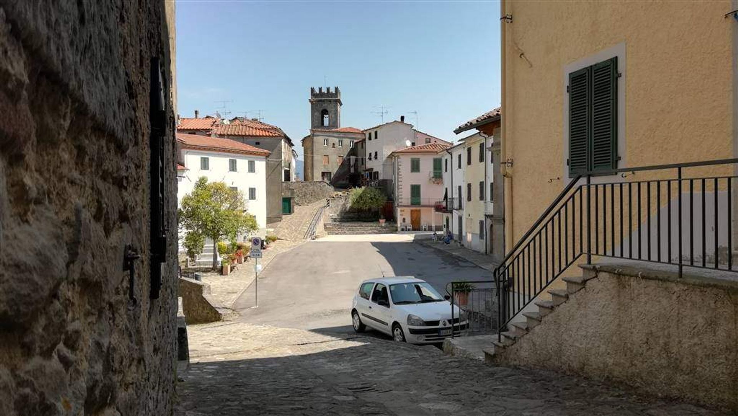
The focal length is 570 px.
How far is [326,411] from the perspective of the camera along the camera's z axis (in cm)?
586

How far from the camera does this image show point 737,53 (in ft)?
20.3

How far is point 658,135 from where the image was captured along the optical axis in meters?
7.23

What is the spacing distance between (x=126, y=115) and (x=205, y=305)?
17.7 metres

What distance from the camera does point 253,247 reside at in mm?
20406

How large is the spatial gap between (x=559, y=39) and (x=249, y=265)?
978 inches

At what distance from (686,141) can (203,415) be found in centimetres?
624

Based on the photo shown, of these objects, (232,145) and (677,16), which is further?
(232,145)

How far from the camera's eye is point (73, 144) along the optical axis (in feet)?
4.78

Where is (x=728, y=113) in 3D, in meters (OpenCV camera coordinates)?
(3.97, -1.05, 6.29)

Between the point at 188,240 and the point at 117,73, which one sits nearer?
the point at 117,73

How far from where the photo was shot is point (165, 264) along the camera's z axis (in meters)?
4.60

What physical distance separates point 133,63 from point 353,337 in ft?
36.8

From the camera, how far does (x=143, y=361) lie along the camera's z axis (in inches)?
107

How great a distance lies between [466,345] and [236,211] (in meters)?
22.5

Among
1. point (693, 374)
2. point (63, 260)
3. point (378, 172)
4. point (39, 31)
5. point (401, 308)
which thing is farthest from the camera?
point (378, 172)

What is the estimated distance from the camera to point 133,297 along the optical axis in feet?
7.97

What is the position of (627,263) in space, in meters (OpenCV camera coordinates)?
(2.91, 0.62, 6.39)

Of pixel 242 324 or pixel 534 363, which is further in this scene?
pixel 242 324

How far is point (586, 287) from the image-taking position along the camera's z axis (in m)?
6.30

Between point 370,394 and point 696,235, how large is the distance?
13.9 ft

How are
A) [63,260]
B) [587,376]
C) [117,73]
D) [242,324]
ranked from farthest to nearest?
[242,324], [587,376], [117,73], [63,260]

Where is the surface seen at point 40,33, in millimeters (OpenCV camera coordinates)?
(-626, -332, 1086)
